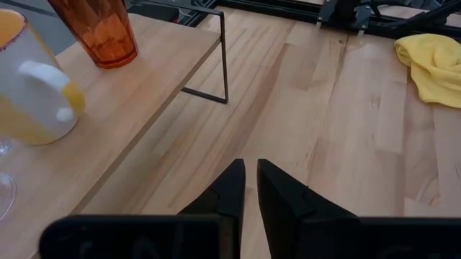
the mug at (42, 101) fingertip range = 0.194 m.
gripper-frame vertical shift to the handle at (40, 71) = 0.039 m up.
the handle at (40, 71) side-to-side offset = 0.153 m to the left.
